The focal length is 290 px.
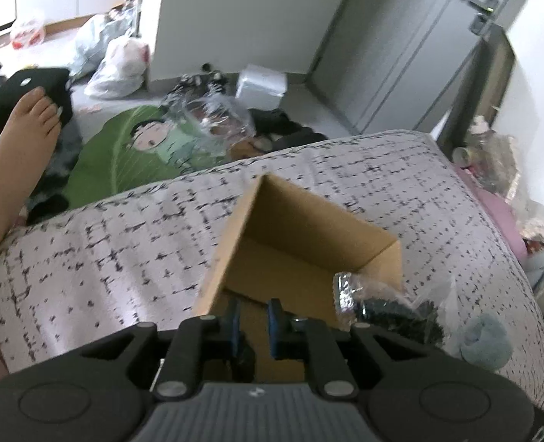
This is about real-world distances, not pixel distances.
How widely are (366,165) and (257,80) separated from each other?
880mm

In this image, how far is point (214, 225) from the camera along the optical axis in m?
0.304

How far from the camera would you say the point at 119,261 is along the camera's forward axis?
245 millimetres

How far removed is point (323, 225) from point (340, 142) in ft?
0.845

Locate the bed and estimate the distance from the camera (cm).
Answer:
(105,257), 24.1 cm

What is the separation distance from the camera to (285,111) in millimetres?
1305

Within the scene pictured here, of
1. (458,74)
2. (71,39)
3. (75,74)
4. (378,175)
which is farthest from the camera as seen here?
(71,39)

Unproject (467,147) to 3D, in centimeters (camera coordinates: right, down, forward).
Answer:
(58.6, -22.7, 68.5)

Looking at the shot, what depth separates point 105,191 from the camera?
761 millimetres

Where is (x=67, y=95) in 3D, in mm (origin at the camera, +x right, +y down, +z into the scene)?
(-734, -478, 767)

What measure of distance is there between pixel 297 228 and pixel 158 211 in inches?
5.82

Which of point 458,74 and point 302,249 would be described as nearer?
point 302,249

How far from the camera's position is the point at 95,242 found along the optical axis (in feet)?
0.804

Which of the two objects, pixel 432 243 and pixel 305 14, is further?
pixel 305 14

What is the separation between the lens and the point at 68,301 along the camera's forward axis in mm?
203

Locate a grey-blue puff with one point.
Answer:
[485, 343]

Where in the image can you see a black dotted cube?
(10, 96)

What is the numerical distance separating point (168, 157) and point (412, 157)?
2.467 feet

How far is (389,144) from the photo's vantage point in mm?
515

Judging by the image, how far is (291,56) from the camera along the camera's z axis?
132.9cm
